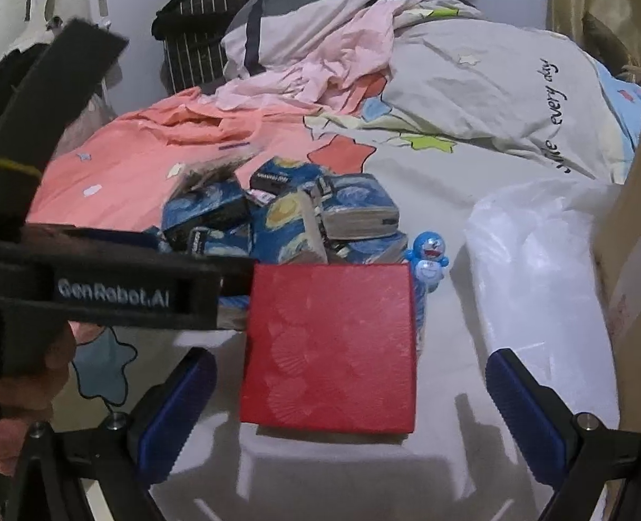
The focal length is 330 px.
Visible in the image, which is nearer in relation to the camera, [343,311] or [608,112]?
[343,311]

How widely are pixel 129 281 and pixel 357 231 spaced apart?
0.438 feet

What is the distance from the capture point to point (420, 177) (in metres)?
0.274

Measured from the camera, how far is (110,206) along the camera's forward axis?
0.286 meters

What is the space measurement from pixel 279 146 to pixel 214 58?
0.668 meters

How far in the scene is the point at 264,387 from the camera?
4.44 inches

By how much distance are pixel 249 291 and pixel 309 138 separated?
0.268 m

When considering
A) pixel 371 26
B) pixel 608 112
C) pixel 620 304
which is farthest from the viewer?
pixel 371 26

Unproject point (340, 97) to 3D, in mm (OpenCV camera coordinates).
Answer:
(27, -247, 448)

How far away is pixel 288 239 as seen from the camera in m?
0.182

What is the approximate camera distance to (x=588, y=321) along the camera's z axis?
4.89 inches

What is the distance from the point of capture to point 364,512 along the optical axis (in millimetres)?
96

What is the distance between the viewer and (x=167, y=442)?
0.229 ft

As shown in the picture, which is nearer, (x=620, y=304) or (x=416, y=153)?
(x=620, y=304)

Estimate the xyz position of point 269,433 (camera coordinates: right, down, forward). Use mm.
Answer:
(-24, 75, 125)

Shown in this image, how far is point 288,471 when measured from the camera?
112 mm

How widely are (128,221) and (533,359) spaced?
0.321 metres

